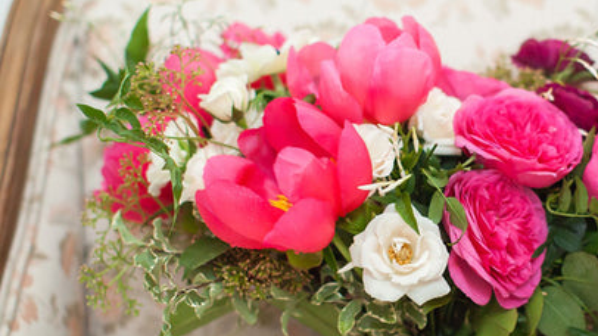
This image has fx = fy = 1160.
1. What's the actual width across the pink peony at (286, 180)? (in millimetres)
108 millimetres
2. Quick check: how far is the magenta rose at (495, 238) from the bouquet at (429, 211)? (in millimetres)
46 millimetres
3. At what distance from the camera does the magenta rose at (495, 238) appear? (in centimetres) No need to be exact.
74 centimetres
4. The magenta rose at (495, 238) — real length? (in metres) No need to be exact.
0.09 metres
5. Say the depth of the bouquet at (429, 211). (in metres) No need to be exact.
0.73 metres
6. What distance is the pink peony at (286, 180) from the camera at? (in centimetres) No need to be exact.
70 centimetres
